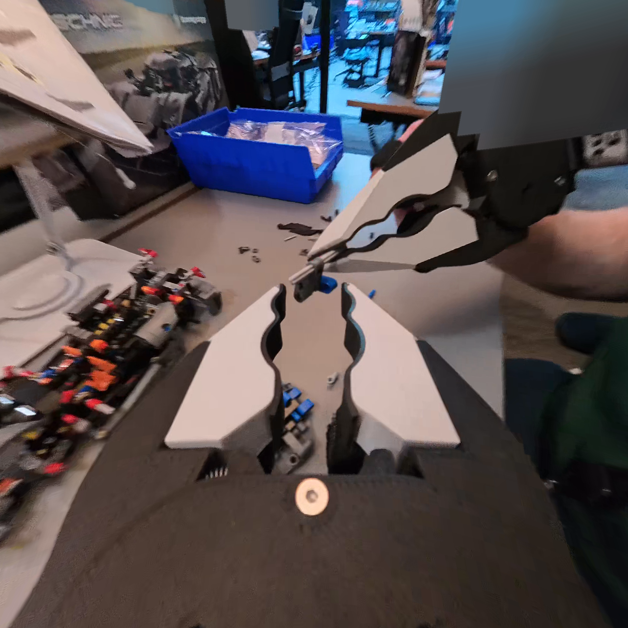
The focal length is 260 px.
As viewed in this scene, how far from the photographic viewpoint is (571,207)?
2.01 m

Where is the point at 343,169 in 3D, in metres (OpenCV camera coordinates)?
(0.072, -0.345, 0.630)

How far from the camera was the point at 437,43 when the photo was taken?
414.6 cm

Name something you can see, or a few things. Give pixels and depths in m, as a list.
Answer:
- blue bin [258,163]: 0.478 m
- grey table [220,217]: 0.479 m

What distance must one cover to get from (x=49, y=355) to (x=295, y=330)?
264 mm

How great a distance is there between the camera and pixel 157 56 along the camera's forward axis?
0.46m

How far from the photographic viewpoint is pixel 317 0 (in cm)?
345.9

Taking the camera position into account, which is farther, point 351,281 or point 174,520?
point 351,281

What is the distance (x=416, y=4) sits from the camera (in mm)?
1594

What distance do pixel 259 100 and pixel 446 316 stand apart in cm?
166.4

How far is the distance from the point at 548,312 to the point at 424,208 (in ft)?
5.30

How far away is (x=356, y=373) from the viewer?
0.08 metres

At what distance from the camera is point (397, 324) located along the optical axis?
10.1 cm

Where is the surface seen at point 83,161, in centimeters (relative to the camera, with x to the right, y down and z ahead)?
(-35.6, -23.6, 40.6)

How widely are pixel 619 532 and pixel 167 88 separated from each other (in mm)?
797

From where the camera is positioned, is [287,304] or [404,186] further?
[287,304]

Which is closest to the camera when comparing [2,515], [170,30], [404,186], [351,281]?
[404,186]

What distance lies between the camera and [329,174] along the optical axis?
538mm
